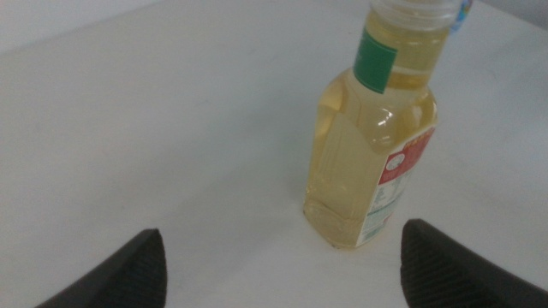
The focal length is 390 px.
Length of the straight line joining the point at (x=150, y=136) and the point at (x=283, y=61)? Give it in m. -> 0.186 m.
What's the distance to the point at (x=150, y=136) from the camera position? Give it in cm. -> 37.6 cm.
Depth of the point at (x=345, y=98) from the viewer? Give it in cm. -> 22.0 cm.
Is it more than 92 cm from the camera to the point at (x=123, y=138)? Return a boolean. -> False
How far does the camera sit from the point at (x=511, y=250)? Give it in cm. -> 31.0 cm.
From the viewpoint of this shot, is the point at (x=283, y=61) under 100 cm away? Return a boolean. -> True
